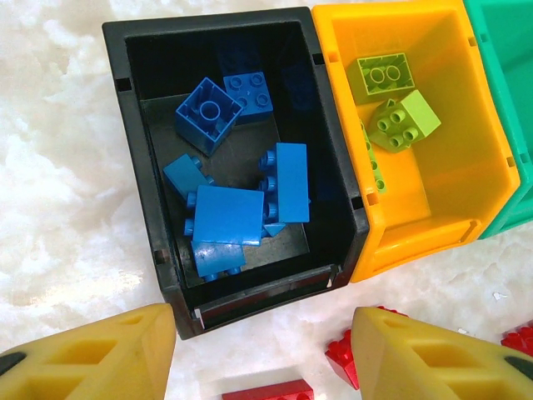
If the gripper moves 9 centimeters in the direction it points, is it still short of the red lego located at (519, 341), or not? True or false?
True
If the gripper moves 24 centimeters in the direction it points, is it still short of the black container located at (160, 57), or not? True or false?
False
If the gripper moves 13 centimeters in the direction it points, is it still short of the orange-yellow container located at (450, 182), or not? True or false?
True
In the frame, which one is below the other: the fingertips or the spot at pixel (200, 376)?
The spot at pixel (200, 376)
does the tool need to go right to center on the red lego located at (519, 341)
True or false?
True
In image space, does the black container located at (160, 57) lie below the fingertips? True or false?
False
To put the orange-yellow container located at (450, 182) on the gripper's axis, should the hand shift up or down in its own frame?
Down
